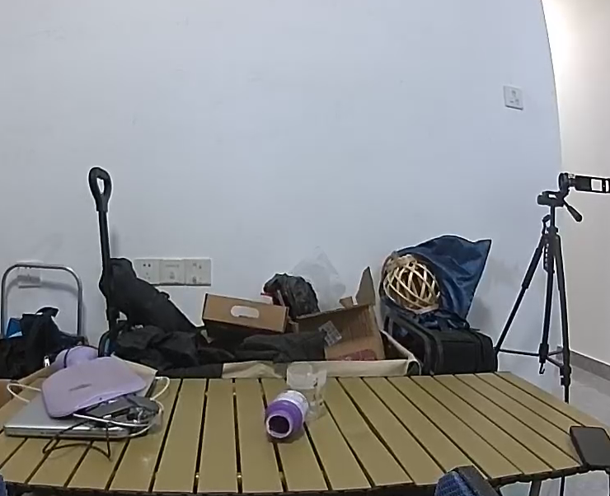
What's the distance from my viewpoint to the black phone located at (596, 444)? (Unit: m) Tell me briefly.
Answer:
Maybe 0.71 m.
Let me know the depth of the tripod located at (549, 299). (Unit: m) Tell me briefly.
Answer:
Maybe 1.57 m.
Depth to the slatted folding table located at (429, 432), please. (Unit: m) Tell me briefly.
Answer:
About 0.81 m.
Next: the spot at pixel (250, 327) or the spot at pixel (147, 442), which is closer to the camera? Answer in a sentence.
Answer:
The nearer one is the spot at pixel (147, 442).
